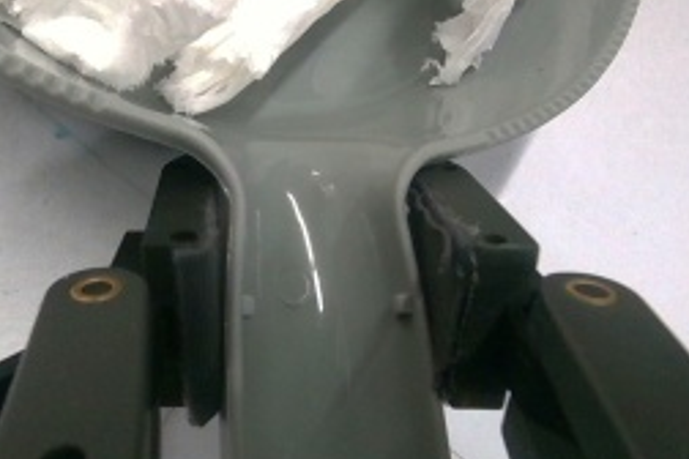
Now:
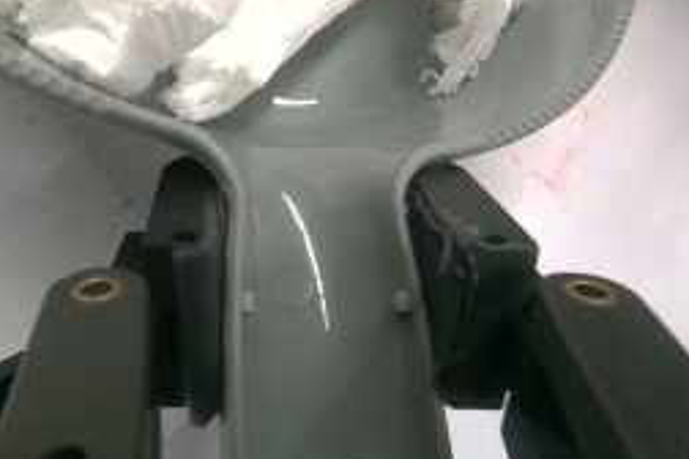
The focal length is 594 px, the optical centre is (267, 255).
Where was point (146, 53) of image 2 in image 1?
moved
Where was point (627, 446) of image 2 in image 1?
on the gripper
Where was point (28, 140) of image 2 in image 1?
out of view
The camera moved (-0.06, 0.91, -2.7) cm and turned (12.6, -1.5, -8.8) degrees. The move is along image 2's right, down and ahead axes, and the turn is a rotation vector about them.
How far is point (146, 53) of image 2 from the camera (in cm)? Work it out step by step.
In image 1: it moved, so can't triangulate
Estimated depth ≈ 10.1 cm
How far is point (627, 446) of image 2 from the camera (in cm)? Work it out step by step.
In image 1: it moves with the camera, so can't triangulate
Estimated depth ≈ 5.3 cm
